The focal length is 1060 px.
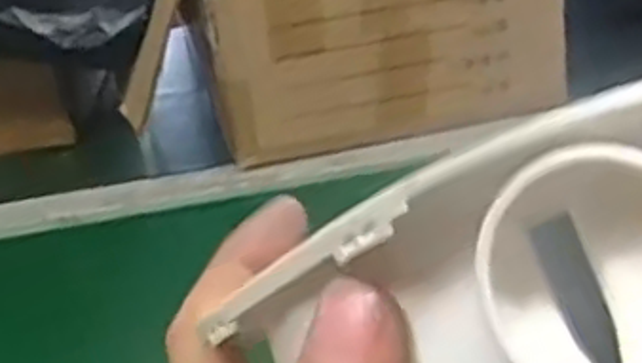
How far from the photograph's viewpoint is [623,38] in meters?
1.074

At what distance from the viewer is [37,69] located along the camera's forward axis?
35.68 inches

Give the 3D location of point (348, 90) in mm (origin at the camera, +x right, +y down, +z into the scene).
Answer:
(22, -73, 847)

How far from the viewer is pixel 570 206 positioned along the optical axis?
0.537 feet

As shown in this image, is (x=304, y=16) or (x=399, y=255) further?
(x=304, y=16)

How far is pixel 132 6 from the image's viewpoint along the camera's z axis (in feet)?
2.820

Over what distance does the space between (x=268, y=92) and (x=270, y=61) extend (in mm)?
27

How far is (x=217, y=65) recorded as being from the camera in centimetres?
82.1

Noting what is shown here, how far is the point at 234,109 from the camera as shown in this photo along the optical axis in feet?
2.743

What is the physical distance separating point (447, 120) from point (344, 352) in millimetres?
739

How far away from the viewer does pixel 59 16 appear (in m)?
0.823

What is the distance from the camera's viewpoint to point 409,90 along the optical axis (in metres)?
0.874

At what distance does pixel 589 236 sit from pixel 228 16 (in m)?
0.661

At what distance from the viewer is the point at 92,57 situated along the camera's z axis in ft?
3.055

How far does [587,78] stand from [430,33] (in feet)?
0.949

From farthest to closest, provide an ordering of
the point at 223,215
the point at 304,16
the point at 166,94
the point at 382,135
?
1. the point at 166,94
2. the point at 223,215
3. the point at 382,135
4. the point at 304,16

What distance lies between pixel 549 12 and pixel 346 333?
729 mm

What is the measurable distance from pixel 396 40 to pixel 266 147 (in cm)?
13.4

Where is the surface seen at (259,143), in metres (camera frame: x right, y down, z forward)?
(-0.049, -0.031, 0.848)

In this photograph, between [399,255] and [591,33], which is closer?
[399,255]

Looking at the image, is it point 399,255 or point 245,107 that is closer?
point 399,255

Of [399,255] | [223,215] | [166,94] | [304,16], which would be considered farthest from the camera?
[166,94]

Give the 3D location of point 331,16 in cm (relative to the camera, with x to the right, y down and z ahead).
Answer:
(0.8, -12.6, 80.2)
